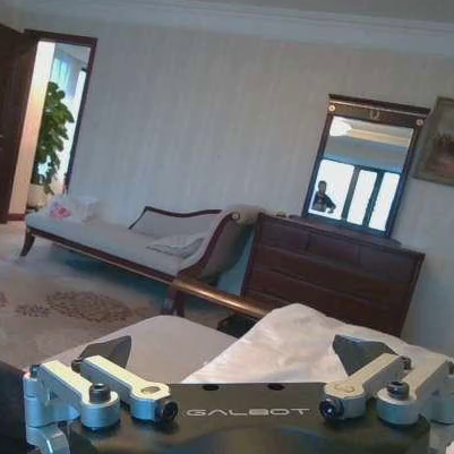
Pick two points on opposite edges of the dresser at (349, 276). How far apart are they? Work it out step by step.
True span ≈ 149.0 cm
Edge pixels: (251, 255), (412, 291)
Span in pixels = sqrt((412 - 251)^2 + (291 - 255)^2) = 165 px
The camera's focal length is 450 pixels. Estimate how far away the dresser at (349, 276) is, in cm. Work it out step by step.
Distance from the camera = focal length * true span / span in pixels = 450 * 149.0 / 165 = 406.4 cm
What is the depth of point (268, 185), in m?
4.894
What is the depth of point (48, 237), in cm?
481.0
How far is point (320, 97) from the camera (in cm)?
468.6
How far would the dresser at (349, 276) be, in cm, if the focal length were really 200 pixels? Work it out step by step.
Distance from the camera = focal length * true span / span in pixels = 200 * 149.0 / 165 = 180.6 cm
